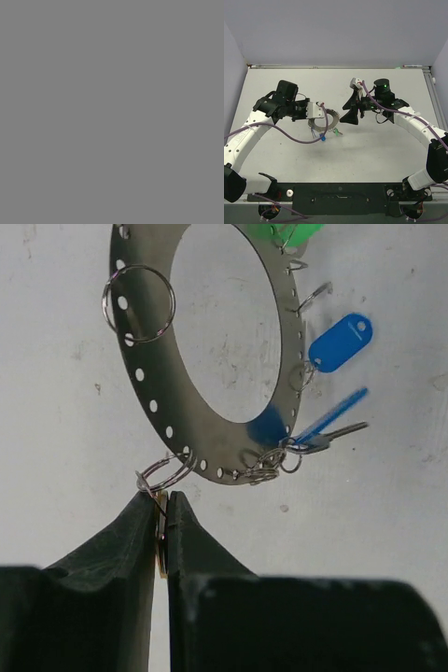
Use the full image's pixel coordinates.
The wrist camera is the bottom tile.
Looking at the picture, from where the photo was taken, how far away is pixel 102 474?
38.5 cm

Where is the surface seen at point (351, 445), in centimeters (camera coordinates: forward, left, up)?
(30.8, -9.2, 0.2)

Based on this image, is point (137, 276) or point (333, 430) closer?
point (137, 276)

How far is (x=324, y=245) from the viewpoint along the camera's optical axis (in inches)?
11.21

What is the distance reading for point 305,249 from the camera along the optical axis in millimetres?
289

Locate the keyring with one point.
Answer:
(165,473)

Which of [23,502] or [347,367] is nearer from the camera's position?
[347,367]

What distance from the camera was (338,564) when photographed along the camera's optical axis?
33.1cm

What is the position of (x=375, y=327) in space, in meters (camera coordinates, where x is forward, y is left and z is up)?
(0.287, -0.101, 0.081)

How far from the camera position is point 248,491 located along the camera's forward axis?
0.34 meters

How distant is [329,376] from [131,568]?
255 millimetres

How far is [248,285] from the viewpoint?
0.30m

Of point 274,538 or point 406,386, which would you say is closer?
point 406,386

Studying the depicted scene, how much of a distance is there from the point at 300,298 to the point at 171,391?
0.19 m

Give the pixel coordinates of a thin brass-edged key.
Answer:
(162, 537)

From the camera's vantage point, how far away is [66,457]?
0.40m

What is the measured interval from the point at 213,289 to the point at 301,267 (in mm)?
67

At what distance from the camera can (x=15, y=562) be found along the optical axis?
1.490 feet

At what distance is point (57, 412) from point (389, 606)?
399mm
